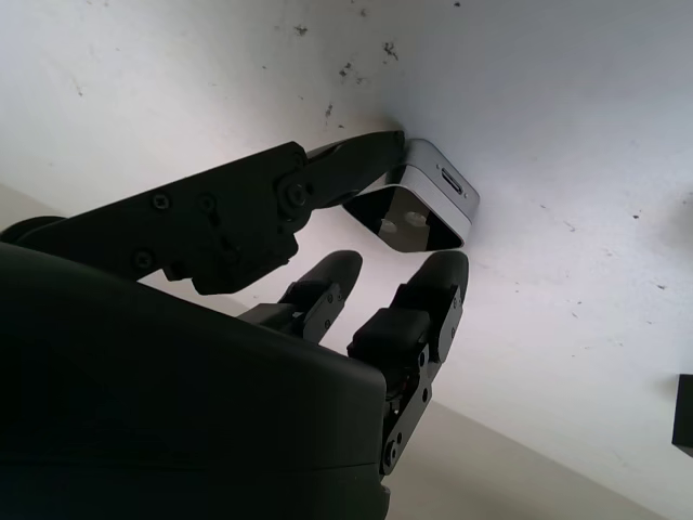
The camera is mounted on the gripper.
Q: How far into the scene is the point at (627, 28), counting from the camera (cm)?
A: 10 centimetres
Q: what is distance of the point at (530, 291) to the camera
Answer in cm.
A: 23 centimetres
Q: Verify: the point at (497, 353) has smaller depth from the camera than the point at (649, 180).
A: no
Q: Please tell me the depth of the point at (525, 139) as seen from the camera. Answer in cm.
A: 14 centimetres
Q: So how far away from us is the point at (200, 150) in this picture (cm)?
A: 24 centimetres
